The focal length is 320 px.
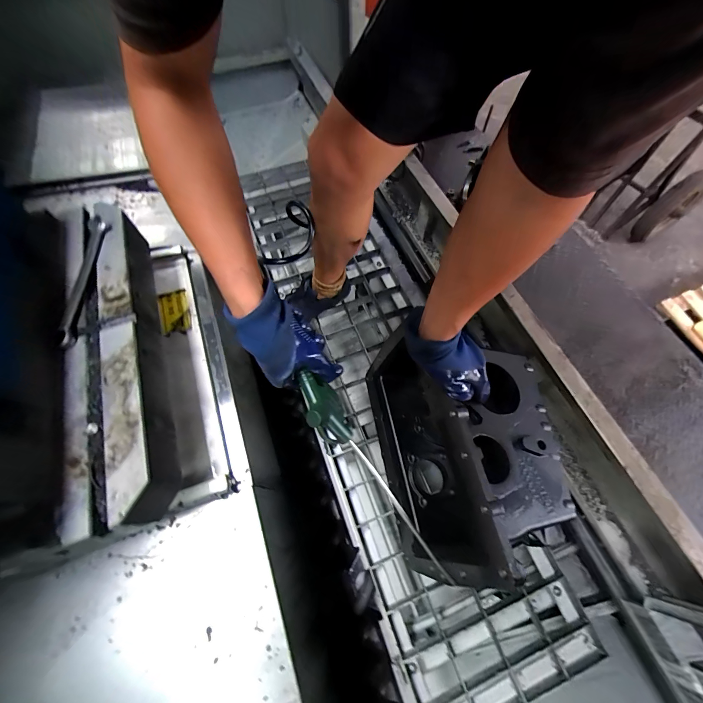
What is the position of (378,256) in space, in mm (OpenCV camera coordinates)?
(77, -270, 906)

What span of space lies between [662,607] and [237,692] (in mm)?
621

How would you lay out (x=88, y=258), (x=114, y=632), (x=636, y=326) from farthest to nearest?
(x=636, y=326) > (x=88, y=258) > (x=114, y=632)

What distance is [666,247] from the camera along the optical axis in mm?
1819

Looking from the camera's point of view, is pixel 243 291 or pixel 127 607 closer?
pixel 243 291

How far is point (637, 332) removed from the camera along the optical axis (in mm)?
990

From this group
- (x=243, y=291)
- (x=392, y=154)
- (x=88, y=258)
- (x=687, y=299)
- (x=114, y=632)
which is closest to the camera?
(x=243, y=291)

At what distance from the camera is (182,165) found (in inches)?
11.30

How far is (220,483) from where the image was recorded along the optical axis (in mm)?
542

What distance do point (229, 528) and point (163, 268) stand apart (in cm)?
55.8

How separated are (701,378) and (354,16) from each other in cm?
130.7

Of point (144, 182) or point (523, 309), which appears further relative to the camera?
point (144, 182)

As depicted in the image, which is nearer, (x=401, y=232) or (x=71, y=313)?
(x=71, y=313)

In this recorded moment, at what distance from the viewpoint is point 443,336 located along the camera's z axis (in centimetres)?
39.3

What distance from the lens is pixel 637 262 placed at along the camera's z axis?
6.039 ft

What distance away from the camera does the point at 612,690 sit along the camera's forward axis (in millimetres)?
608

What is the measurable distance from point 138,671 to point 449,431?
21.49 inches

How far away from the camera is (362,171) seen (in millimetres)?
393

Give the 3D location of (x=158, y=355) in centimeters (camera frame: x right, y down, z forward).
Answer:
(-33.2, 0.7, 54.7)

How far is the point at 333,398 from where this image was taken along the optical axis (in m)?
0.387

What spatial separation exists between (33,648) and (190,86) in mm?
732

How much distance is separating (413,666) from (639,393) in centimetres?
89.7

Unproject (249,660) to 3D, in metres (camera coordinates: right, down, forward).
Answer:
(-0.147, 0.446, 0.461)
